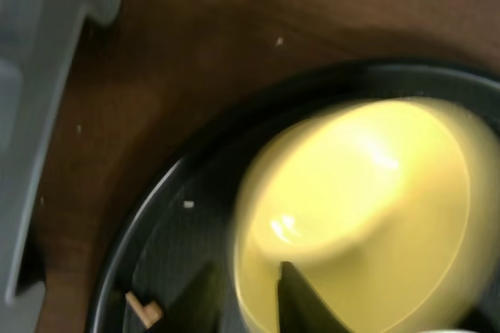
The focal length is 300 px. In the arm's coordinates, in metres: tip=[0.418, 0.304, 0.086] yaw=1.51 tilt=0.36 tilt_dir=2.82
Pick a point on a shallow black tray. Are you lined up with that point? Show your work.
Shallow black tray: at (170, 239)
Going straight down, the gripper lands at: (233, 211)
Error right in the image ≈ -0.038 m
Error up in the image ≈ -0.016 m
Image right, in the arm's axes = (cos(yaw), sin(yaw)) = (cos(1.51), sin(1.51)) = (0.061, 0.998)
Image up, in the arm's axes = (-sin(yaw), cos(yaw)) = (-0.998, 0.061)
Move = error right × image right + error up × image up = -0.038 × (0.061, 0.998) + (-0.016) × (-0.998, 0.061) = (0.014, -0.039) m
Goal = tip + move = (0.418, 0.304) + (0.014, -0.039) = (0.432, 0.265) m
Distance to move = √(0.014² + (-0.039)²) = 0.041 m
Lined up (within 0.02 m)? 0.041 ≥ 0.02, so no
